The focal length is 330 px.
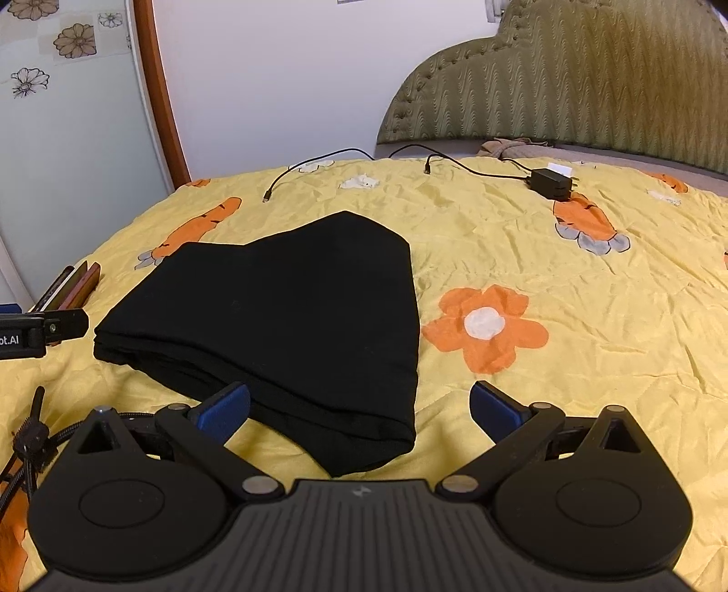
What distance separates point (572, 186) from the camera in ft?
1.57

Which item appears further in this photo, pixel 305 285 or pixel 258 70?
pixel 258 70

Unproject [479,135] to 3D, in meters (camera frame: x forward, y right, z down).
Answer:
(0.915, 0.372, -0.520)

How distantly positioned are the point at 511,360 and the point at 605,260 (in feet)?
0.65

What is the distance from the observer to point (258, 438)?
0.20m

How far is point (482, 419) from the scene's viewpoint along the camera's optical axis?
4.58 inches

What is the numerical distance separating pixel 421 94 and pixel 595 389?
0.96 meters

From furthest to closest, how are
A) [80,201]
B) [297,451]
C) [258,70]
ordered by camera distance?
1. [258,70]
2. [80,201]
3. [297,451]

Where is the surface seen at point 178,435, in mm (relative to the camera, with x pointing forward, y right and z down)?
(71, -45, 32)

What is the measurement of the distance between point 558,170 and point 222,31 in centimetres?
111.9

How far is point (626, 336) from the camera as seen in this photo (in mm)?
218

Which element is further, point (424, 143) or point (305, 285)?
point (424, 143)

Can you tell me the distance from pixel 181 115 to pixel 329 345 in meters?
1.26

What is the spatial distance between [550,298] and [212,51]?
1.25m

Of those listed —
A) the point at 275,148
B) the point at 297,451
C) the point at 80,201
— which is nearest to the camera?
the point at 297,451

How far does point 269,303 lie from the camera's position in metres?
0.26

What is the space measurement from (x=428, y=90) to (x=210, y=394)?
99.6 cm

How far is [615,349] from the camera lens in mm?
211

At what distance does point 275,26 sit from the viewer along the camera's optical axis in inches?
31.68

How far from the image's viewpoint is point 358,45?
2.727 feet

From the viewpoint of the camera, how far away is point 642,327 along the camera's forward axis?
22.0 cm

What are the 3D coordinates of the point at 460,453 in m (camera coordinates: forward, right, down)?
(0.176, 0.058, 0.086)

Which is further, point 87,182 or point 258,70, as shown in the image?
point 258,70
